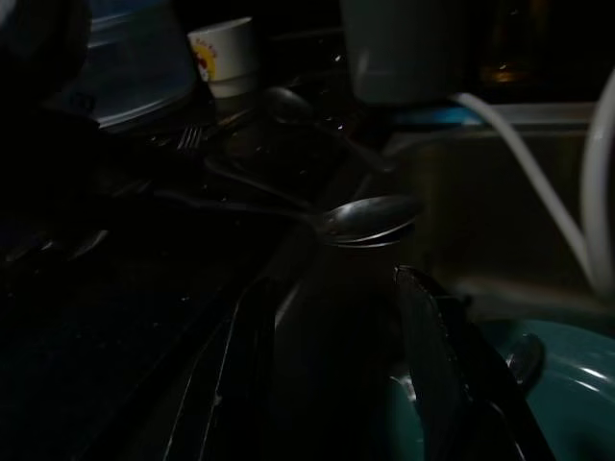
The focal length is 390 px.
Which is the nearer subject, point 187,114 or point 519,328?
point 519,328

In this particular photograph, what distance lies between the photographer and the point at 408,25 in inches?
12.51

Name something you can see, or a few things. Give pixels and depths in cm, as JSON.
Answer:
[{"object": "teal plate", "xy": [567, 385], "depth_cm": 25.6}]

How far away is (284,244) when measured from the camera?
23.1 centimetres

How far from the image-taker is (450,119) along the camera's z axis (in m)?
0.363

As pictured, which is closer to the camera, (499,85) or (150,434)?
(150,434)

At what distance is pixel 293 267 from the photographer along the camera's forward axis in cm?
22.8

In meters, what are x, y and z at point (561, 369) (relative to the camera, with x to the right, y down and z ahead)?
(0.174, 0.099, 0.263)

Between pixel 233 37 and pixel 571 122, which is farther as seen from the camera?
pixel 233 37

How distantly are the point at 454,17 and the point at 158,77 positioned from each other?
0.352m

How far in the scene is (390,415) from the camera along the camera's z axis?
0.282m

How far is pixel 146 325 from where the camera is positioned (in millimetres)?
184

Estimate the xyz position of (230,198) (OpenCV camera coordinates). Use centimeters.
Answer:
(-5.5, -1.9, 27.1)

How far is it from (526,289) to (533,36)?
0.229 metres

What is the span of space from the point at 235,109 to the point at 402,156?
0.665 ft

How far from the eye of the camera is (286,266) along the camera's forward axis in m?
0.224

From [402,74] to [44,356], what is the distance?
327 mm

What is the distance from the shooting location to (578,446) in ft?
0.773
